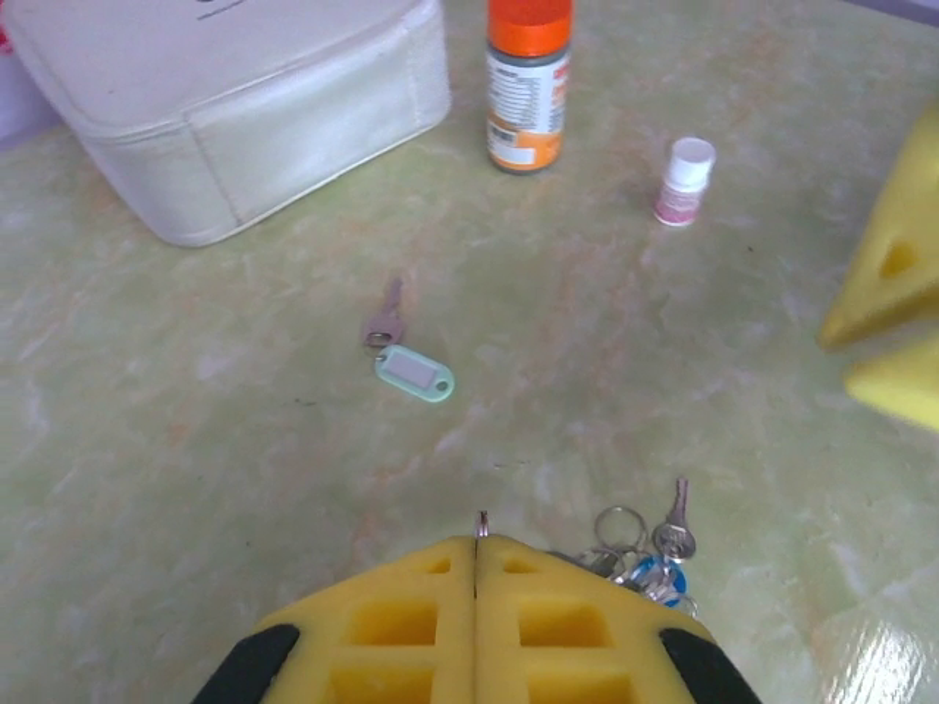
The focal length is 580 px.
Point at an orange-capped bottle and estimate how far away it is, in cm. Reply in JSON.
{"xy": [530, 30], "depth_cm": 33.3}
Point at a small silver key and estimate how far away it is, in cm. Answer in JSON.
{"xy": [672, 539], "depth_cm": 27.2}
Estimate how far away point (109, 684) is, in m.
0.248
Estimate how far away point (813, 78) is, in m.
0.472
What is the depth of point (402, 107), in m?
0.418
